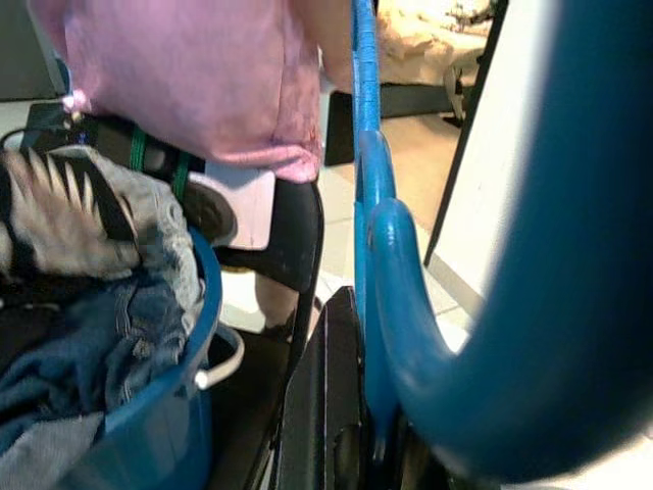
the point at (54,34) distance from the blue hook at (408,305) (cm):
52.1
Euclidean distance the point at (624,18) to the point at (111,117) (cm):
50.6
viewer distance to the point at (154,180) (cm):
41.0
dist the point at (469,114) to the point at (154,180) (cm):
92.1
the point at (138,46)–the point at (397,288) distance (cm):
40.2
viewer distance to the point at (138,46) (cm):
37.2
